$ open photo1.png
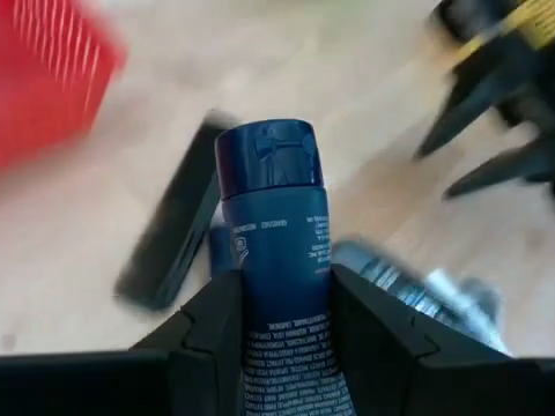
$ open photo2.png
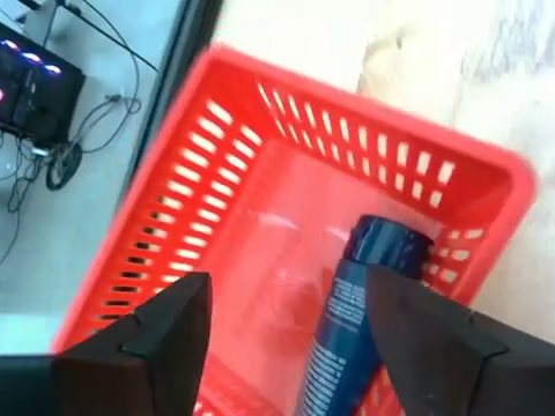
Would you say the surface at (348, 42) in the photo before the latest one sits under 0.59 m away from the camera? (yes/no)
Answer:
Yes
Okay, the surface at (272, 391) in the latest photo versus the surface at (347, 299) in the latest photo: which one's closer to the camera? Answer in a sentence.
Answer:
The surface at (272, 391) in the latest photo and the surface at (347, 299) in the latest photo differ in depth, and the closer of them is the surface at (347, 299) in the latest photo.
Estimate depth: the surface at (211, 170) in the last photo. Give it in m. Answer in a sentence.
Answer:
The surface at (211, 170) in the last photo has a depth from the camera of 0.177 m.
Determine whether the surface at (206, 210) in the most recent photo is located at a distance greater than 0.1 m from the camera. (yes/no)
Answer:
Yes
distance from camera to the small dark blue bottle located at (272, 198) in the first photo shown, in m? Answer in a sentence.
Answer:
The distance from the camera to the small dark blue bottle located at (272, 198) in the first photo shown is 0.090 m.
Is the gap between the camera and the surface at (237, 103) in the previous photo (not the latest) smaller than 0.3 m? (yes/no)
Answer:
Yes
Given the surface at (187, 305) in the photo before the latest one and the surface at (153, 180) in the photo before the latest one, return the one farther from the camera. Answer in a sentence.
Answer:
Of the pair the surface at (187, 305) in the photo before the latest one and the surface at (153, 180) in the photo before the latest one, the one farther out is the surface at (153, 180) in the photo before the latest one.
